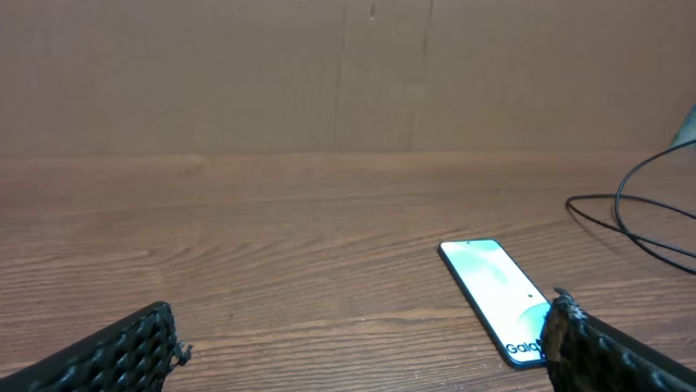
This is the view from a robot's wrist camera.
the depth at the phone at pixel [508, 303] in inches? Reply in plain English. Relative to the camera, the phone at pixel [508, 303] sits at a depth of 13.0 in.
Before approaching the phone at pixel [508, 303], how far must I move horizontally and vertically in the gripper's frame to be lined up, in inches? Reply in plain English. The alignment correction needed for the phone at pixel [508, 303] in the tool frame is 5.9 in to the right and 6.4 in down.
